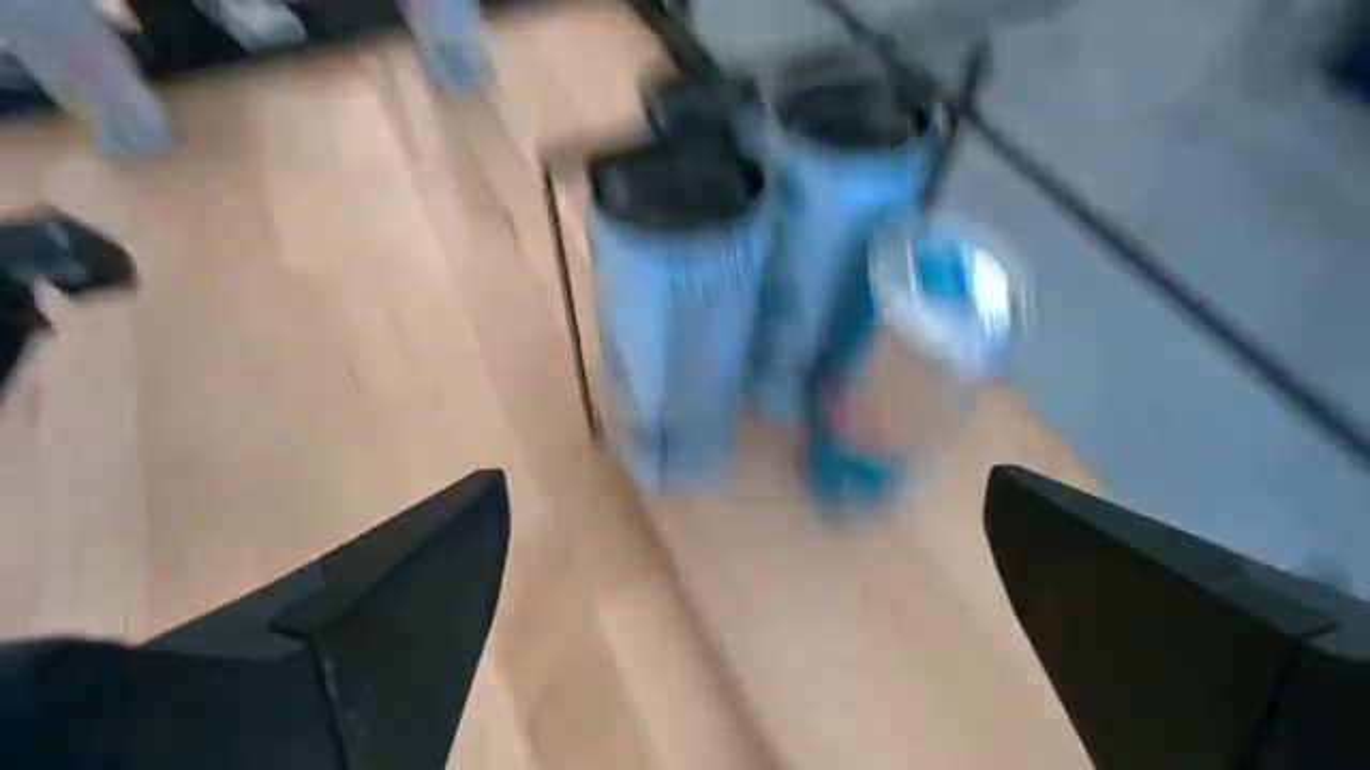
Find the depth of the can @ (848, 142). (in centimeters)

22.4 cm

What's the canned beverage @ (677, 217)'s width? (in centimeters)

5.3 cm

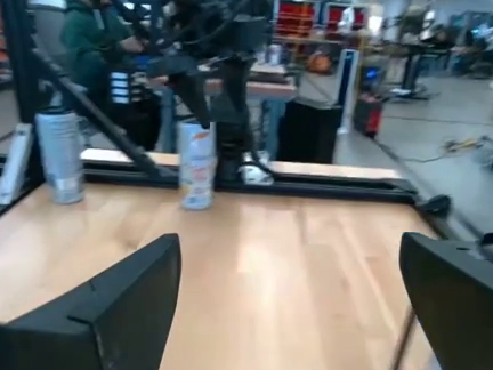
Find the depth of the can @ (56, 121). (in centimeters)

57.1 cm

What's the can @ (56, 121)'s width? (in centimeters)

5.8 cm

